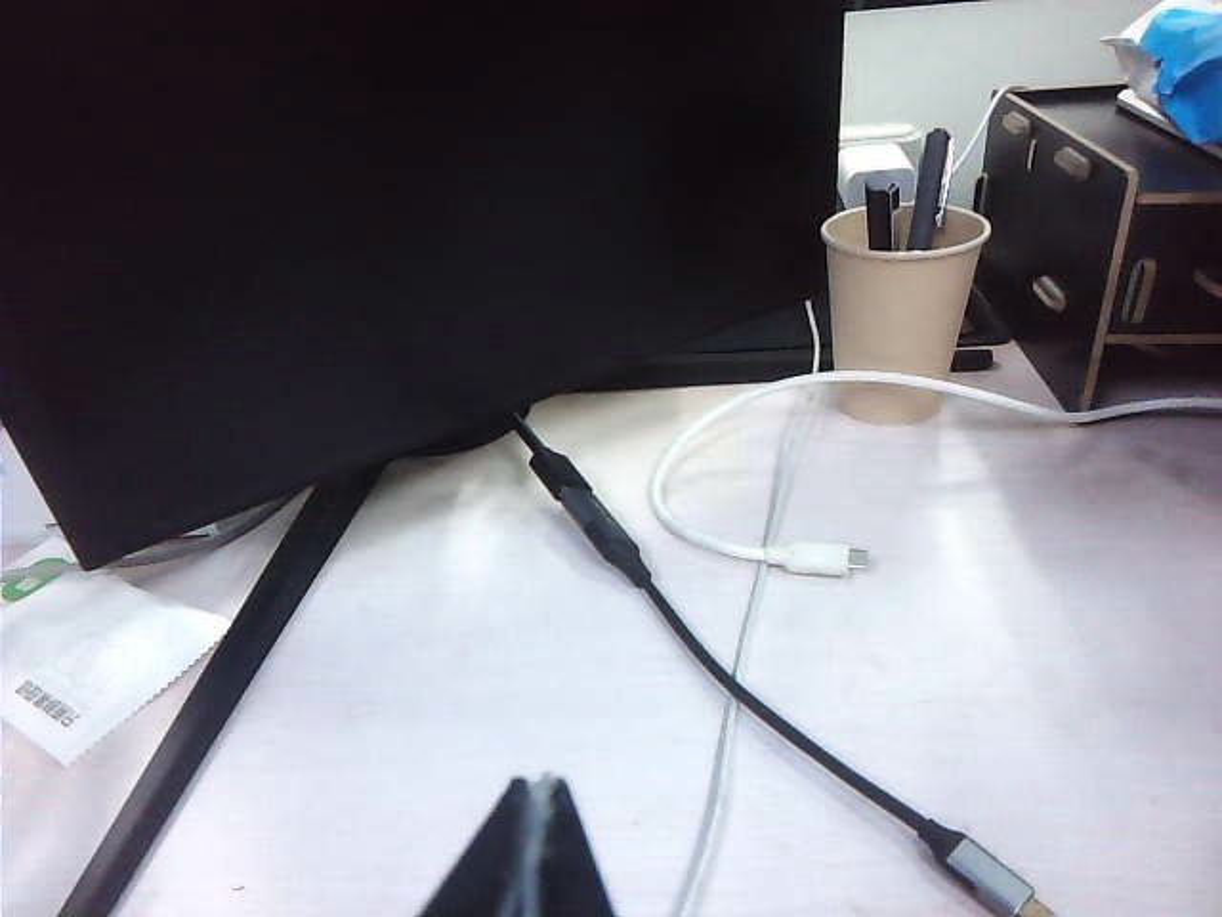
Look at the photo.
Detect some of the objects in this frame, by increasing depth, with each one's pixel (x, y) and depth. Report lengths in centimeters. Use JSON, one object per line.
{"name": "black USB adapter cable", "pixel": [995, 885], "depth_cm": 22.5}
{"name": "black monitor", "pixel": [252, 251], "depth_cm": 29.5}
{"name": "white paper packet", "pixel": [83, 654], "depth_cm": 34.2}
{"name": "white USB cable", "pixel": [802, 558], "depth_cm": 34.3}
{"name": "black pen", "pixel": [881, 201], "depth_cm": 36.9}
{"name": "paper cup", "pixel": [900, 310], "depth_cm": 40.4}
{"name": "black pen", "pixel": [934, 163], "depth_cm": 42.1}
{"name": "white power adapter", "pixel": [858, 163], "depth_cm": 53.6}

